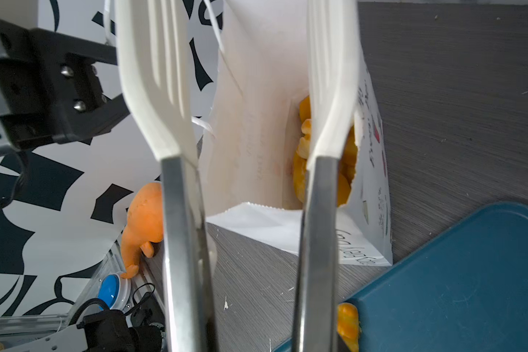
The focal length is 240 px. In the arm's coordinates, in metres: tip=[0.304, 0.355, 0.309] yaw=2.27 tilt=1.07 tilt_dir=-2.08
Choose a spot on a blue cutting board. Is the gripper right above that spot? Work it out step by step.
Blue cutting board: at (489, 299)
Where the gripper would land: (375, 319)
Offset right in the picture ≈ 0.116 m
Offset up in the picture ≈ 0.017 m
Picture right, in the arm's axes = (cos(yaw), sin(yaw)) = (cos(2.27), sin(2.27)) = (-0.644, 0.765)
Picture up, in the arm's axes = (-sin(yaw), cos(yaw)) = (-0.765, -0.644)
Move = offset right * picture right + offset up * picture up = 0.116 * (-0.644, 0.765) + 0.017 * (-0.765, -0.644) = (-0.088, 0.078) m
Target = tip + move = (0.304, 0.355) + (-0.088, 0.078) = (0.216, 0.433) m
Distance to move = sqrt((-0.088)^2 + 0.078^2) = 0.118 m
Lined up (within 0.02 m)? 0.118 >= 0.02, so no
